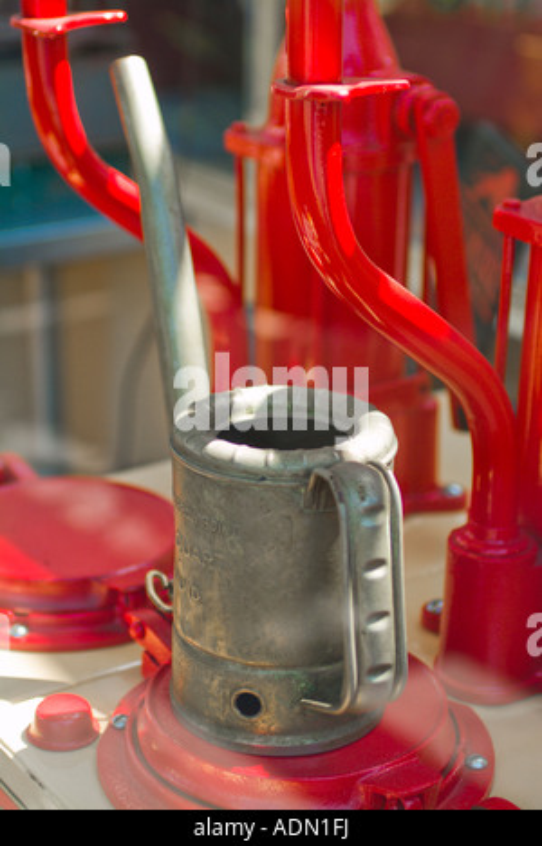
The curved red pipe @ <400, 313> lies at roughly 0.922 m from the camera.
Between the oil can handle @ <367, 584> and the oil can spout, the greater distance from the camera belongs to the oil can spout.
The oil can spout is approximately 0.022 m in width.
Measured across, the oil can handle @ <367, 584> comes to 0.027 m.
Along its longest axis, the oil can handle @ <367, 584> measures 0.113 m.
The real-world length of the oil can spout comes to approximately 0.193 m.
